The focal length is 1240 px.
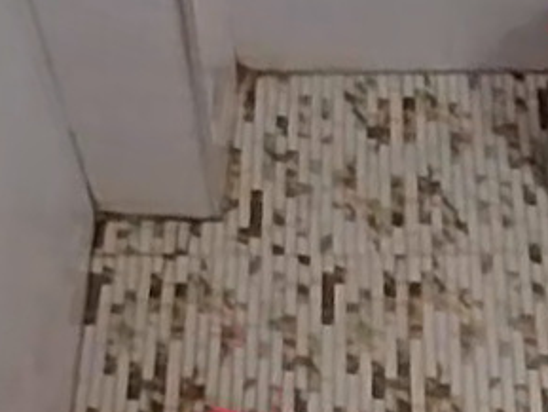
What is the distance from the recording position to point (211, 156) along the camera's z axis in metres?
1.649

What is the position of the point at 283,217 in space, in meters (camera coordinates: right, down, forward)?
(0.013, 0.015, 1.656)

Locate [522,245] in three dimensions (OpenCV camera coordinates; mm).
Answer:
(325, 52, 1611)

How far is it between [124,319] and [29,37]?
0.392 metres

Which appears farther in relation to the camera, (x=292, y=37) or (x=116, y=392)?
(x=292, y=37)

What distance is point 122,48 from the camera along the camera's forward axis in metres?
1.424

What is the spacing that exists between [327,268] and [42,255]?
14.40 inches

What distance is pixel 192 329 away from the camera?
157.9 cm

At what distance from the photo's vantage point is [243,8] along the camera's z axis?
1692 millimetres

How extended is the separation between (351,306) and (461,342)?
0.483ft

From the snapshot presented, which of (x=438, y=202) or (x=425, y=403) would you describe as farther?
(x=438, y=202)

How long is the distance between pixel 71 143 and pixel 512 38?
0.643 m

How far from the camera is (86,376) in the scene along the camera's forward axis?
1.553m

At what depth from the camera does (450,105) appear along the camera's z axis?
1.762 meters

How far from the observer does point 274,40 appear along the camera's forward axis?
173.8 centimetres

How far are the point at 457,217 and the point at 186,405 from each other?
44.3 cm

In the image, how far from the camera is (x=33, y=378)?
5.054 feet

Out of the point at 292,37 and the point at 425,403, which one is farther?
the point at 292,37

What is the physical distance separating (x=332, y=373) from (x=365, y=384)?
4.3 cm

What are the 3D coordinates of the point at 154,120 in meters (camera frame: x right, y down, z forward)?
(-0.146, -0.104, 1.537)

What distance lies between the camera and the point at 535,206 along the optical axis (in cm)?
164.0
